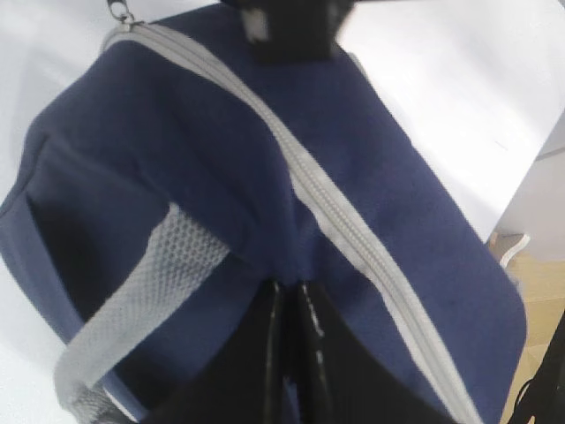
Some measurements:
1. Is the surface at 278,276 more remote from the camera than the surface at 537,125? Write 1 for yes and 0 for no.
0
2. Where along the depth axis is the surface at 459,96, counting from the camera in cm? Answer in a sentence.
The image puts the surface at 459,96 at a depth of 50.6 centimetres.
3. is the surface at 523,398 further away than 20 centimetres from cam
Write 1 for yes and 0 for no.
1
